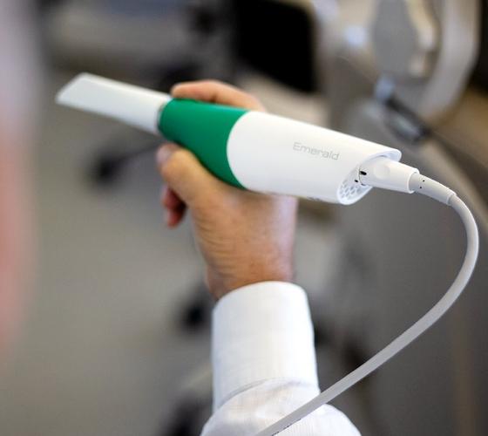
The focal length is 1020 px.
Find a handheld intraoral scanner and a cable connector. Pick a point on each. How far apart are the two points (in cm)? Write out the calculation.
Handheld intraoral scanner: at (250, 144), depth ≈ 58.3 cm
Cable connector: at (387, 174), depth ≈ 53.1 cm
Offset in the image plane ≈ 7.4 cm
Depth offset = 58.3 - 53.1 = 5.2 cm
Distance = √(offset in the image plane² + depth offset²) = √(7.4² + 5.2²) = 9.0 cm
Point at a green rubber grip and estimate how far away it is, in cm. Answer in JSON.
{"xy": [202, 132], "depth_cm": 61.6}
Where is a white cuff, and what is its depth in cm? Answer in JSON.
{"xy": [261, 338], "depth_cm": 59.1}
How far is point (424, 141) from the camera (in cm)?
68.3
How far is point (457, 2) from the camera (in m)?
0.650
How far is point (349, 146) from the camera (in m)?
0.544
